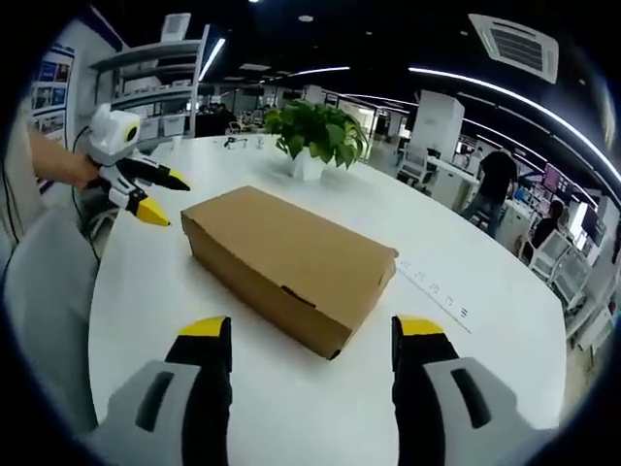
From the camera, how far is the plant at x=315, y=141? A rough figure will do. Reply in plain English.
About 61 cm.

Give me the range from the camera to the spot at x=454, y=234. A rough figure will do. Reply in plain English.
Looks like 57 cm.

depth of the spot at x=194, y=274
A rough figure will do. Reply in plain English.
Close to 29 cm.

